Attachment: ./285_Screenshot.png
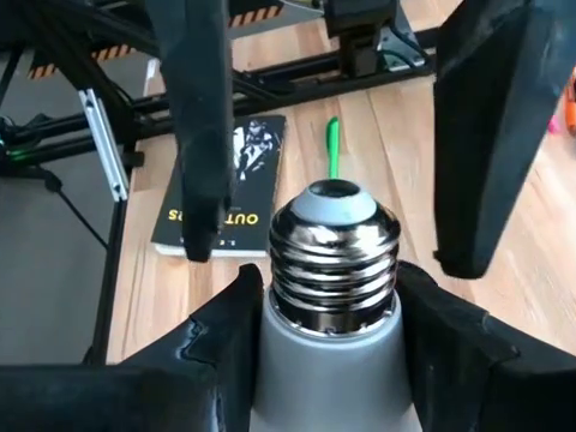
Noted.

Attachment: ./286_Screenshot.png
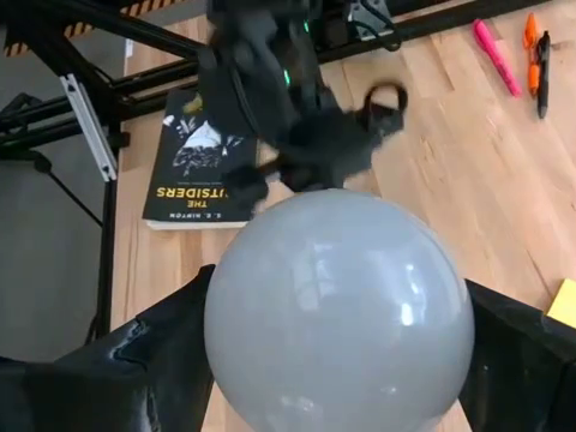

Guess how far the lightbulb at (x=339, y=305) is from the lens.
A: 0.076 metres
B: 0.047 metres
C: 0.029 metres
A

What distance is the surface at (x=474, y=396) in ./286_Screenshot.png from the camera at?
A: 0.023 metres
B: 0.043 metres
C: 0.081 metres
C

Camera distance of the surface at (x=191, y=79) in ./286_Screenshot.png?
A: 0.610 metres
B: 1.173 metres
A

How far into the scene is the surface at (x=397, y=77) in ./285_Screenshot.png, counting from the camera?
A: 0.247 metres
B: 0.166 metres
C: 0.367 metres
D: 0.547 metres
D

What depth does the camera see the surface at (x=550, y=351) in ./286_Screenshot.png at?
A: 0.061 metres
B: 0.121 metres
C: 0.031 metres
A

